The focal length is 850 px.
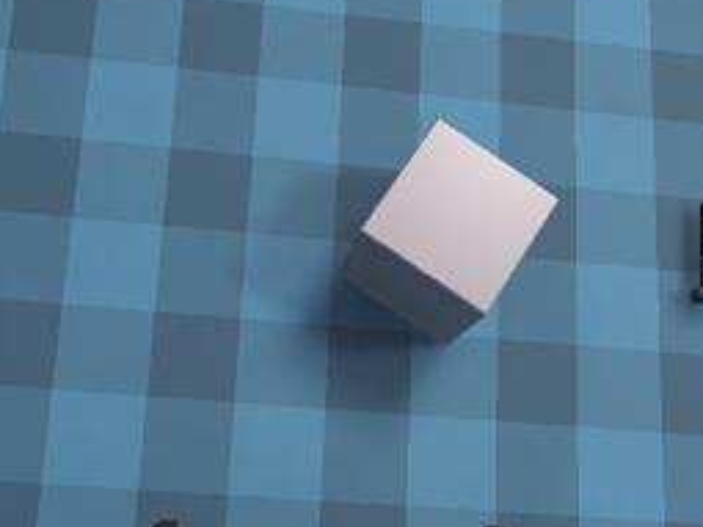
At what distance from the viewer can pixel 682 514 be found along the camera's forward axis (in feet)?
0.819

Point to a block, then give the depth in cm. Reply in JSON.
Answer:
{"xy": [447, 235], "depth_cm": 22.2}

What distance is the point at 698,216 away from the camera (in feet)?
0.918

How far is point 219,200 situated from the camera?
0.256m

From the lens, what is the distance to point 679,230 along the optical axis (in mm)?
277

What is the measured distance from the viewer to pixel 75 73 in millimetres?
260

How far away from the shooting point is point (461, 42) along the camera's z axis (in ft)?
0.934
